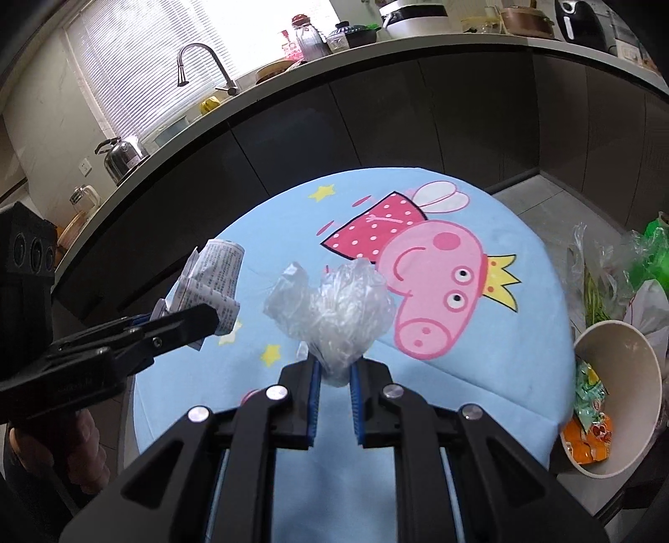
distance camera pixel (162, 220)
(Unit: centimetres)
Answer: About 78.0 centimetres.
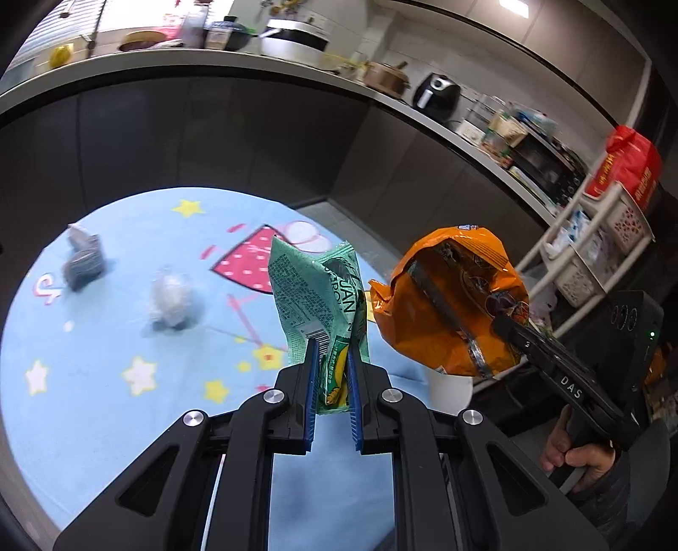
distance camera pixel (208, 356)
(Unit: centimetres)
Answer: About 22.8 centimetres.
